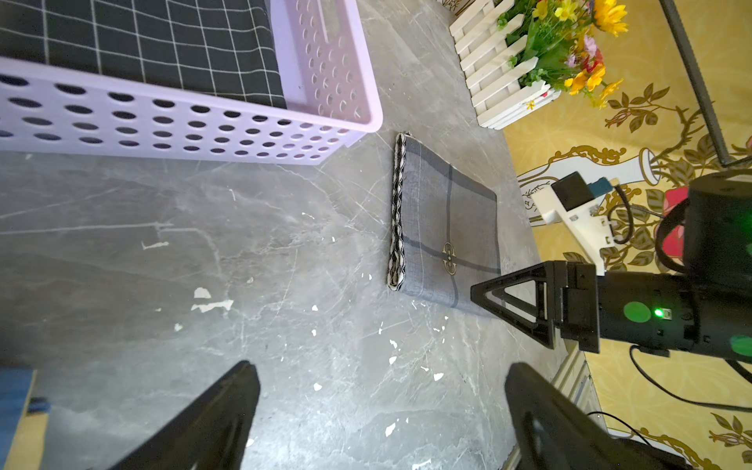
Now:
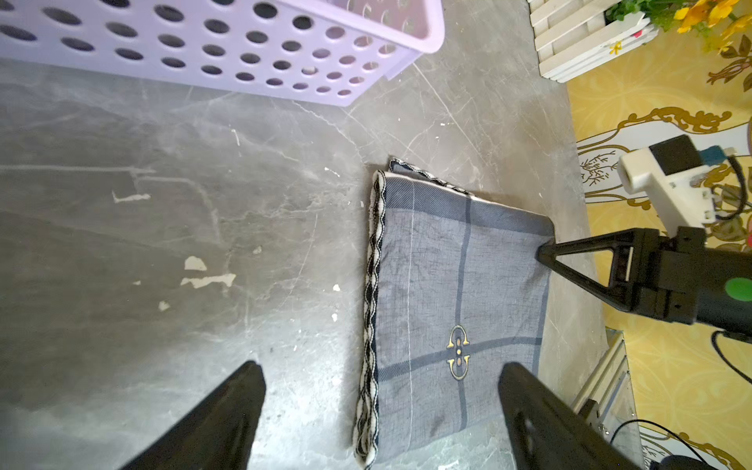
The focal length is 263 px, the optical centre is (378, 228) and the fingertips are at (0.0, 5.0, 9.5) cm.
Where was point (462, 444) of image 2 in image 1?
[433, 444]
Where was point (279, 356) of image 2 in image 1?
[269, 366]
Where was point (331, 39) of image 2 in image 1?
[303, 128]
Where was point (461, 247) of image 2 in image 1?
[417, 270]
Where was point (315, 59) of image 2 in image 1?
[293, 139]
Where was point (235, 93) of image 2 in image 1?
[231, 163]
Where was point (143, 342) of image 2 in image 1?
[163, 356]
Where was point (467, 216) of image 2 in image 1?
[420, 247]
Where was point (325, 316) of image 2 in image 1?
[306, 332]
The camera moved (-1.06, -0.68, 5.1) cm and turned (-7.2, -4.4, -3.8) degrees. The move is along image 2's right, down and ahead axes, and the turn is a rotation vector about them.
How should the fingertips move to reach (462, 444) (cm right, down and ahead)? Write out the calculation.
Same point in image 1: (433, 444)
Lens distortion: small
With the camera's turn undone = (433, 444) rotated by (7.2, 4.4, 3.8) degrees = (436, 400)
Parallax in y = 400 - 444 = -44 px
Pixels from centre = 400 - 228 = 172 px
Depth = (focal length * move down - pixels from centre * move ahead) / parallax = (263 * (-0.68) - 172 * 5.1) / (-44) = (-178.84 - 877.2) / (-44) = -1056.04 / (-44) = 24.0 cm
Right of the camera ~ 7.7 cm
Down from the camera ~ 18.5 cm
Offset = (right, down, depth) - fingertips = (7.7, 18.5, 24.0) - (0.0, 5.0, 9.5) = (7.7, 13.5, 14.5) cm
Between the fingers? no
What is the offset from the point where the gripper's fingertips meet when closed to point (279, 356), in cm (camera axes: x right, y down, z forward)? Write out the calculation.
Same point in image 1: (269, 366)
Lens distortion: small
With the camera's turn undone = (269, 366) rotated by (7.2, 4.4, 3.8) degrees = (290, 317)
Parallax in y = 317 - 356 = -39 px
Pixels from centre = 317 - 228 = 89 px
Depth = (focal length * move down - pixels from centre * move ahead) / parallax = (263 * (-0.68) - 89 * 5.1) / (-39) = (-178.84 - 453.9) / (-39) = -632.74 / (-39) = 16.2 cm
Right of the camera ~ -6.1 cm
Down from the camera ~ 7.4 cm
Offset = (right, down, depth) - fingertips = (-6.1, 7.4, 16.2) - (0.0, 5.0, 9.5) = (-6.1, 2.4, 6.7) cm
Between the fingers? no
